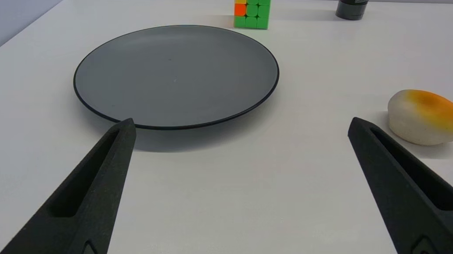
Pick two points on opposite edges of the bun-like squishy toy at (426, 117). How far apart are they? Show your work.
True size ≈ 5.0 cm
Opposite edges: (418, 144), (435, 93)
Size in the image = √((435 − 418)² + (144 − 93)²) = 54 px
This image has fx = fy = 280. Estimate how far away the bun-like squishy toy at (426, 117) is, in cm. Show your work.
Distance = focal length × true size / size in the image = 280 × 5.0 / 54 = 25.9 cm
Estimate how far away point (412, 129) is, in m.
0.25
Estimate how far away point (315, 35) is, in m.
0.45
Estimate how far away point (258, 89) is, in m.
0.30
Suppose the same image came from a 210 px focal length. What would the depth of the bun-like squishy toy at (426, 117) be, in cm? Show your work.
Distance = focal length × true size / size in the image = 210 × 5.0 / 54 = 19.4 cm
